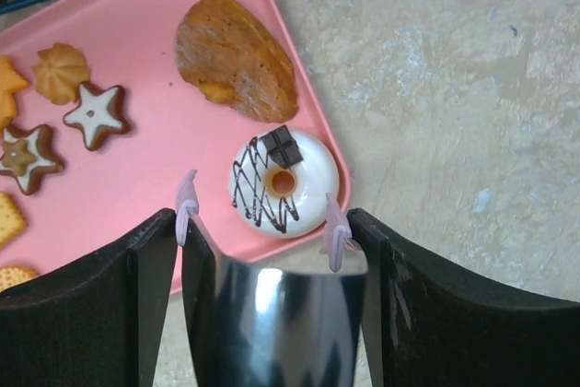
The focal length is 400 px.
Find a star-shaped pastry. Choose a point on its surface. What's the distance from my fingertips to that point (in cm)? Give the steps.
Where the fingertips would meet: pixel (261, 217), depth ≈ 15.0 cm
Star-shaped pastry: pixel (97, 118), depth ≈ 27.4 cm
Forward = object depth − fingertip depth = 27.4 − 15.0 = 12.4 cm
Right of the fingertips ≈ -11.5 cm
Down from the fingertips ≈ -5.5 cm
Distance = √(forward² + right² + down²) = √(12.4² + (-11.5)² + (-5.5)²) = 17.8 cm
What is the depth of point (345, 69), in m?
0.262
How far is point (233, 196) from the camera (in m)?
0.238
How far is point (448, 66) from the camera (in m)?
0.252
